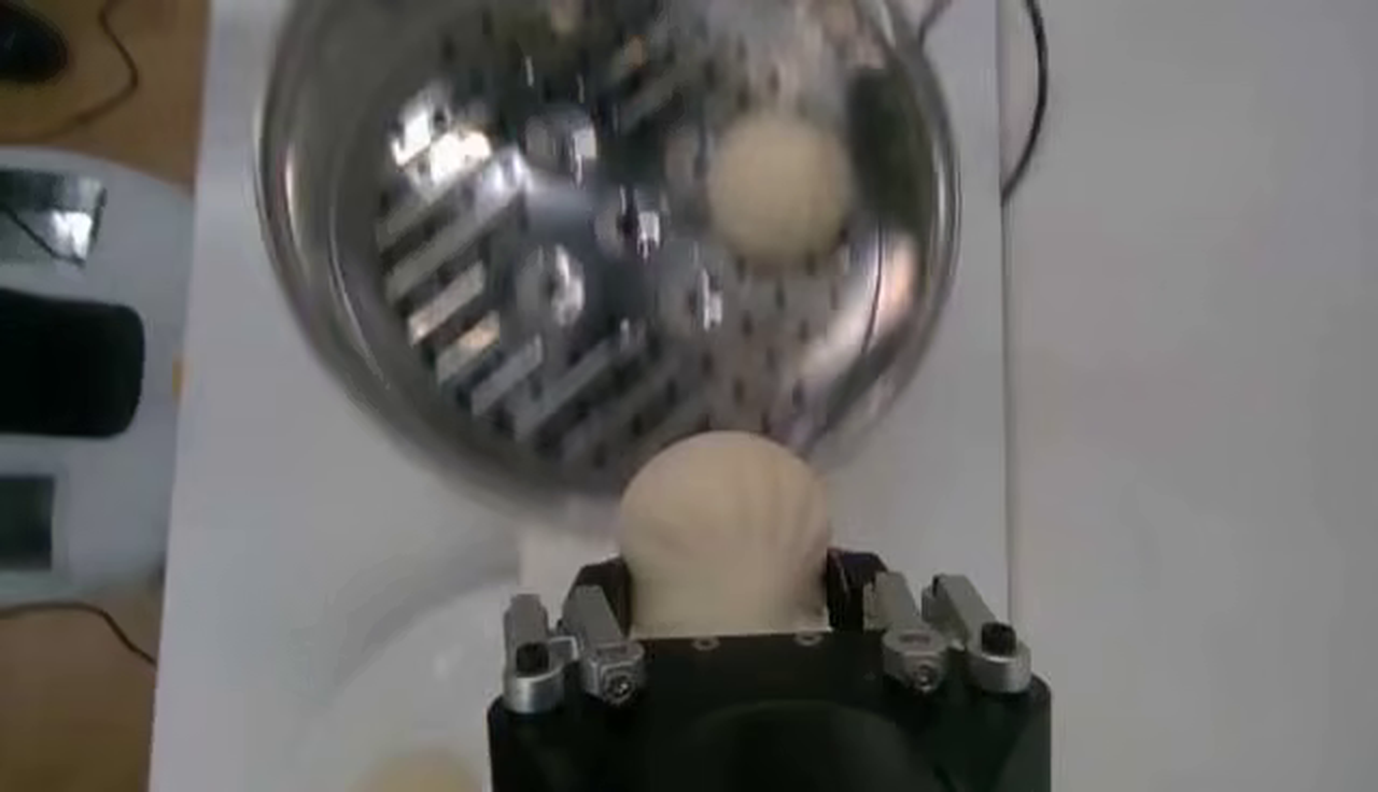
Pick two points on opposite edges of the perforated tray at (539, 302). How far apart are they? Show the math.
Physical size ≈ 28.3 cm
Edges: (270, 250), (957, 250)
Size in pixels = 957 - 270 = 687 px
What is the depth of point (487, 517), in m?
0.487
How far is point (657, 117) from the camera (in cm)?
37.8
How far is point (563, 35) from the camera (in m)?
0.373
